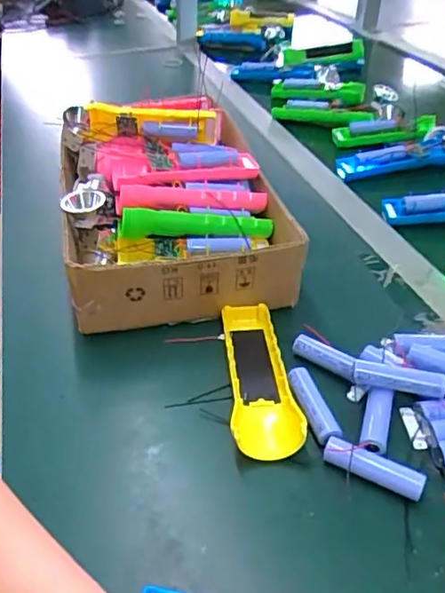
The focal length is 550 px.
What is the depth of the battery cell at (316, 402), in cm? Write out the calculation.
Edges: (294, 367), (329, 437)
Actual size ~ 6.0 cm
Size in the image = sqrt((329 - 294)**2 + (437 - 367)**2) = 78 px
Depth = focal length * actual size / size in the image = 550 * 6.0 / 78 = 42.3 cm
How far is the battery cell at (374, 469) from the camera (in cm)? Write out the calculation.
Edges: (324, 446), (423, 490)
Actual size ~ 7.4 cm
Size in the image = sqrt((423 - 324)**2 + (490 - 446)**2) = 108 px
Depth = focal length * actual size / size in the image = 550 * 7.4 / 108 = 37.7 cm
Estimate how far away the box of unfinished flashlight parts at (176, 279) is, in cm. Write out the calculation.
Edges: (62, 232), (306, 233)
Actual size ~ 26.3 cm
Size in the image = sqrt((306 - 62)**2 + (233 - 232)**2) = 244 px
Depth = focal length * actual size / size in the image = 550 * 26.3 / 244 = 59.3 cm
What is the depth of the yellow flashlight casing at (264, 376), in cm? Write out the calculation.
Edges: (259, 304), (271, 462)
Actual size ~ 12.9 cm
Size in the image = sqrt((271 - 259)**2 + (462 - 304)**2) = 158 px
Depth = focal length * actual size / size in the image = 550 * 12.9 / 158 = 44.9 cm
